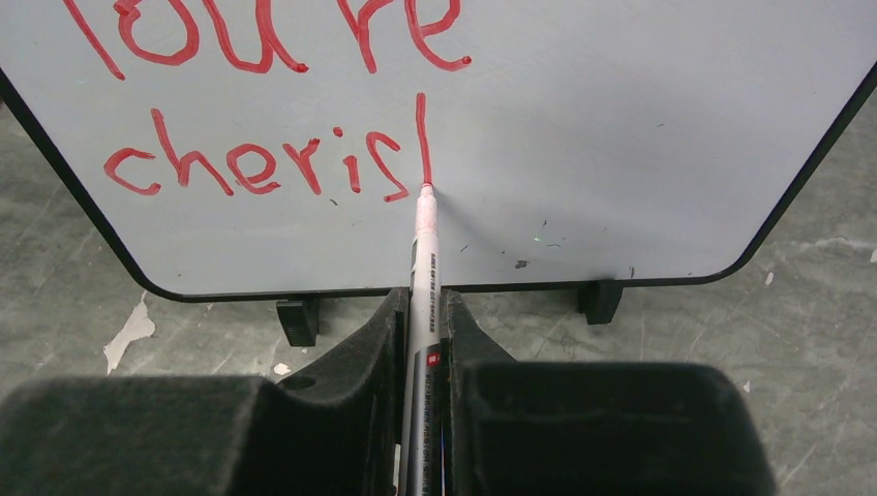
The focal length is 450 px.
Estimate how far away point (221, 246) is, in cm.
19.9
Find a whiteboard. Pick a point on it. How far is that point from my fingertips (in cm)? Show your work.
Where the fingertips would meet: pixel (429, 302), depth ≈ 14.9 cm
Whiteboard: pixel (623, 121), depth ≈ 16.6 cm
Ahead = object depth − fingertip depth = 16.6 − 14.9 = 1.7 cm
Right of the fingertips ≈ 7.1 cm
Down from the fingertips ≈ -6.5 cm
Distance = √(ahead² + right² + down²) = √(1.7² + 7.1² + (-6.5)²) = 9.8 cm
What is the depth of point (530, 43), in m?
0.144
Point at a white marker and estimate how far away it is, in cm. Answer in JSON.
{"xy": [421, 423], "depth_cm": 10.5}
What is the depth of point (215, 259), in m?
0.204
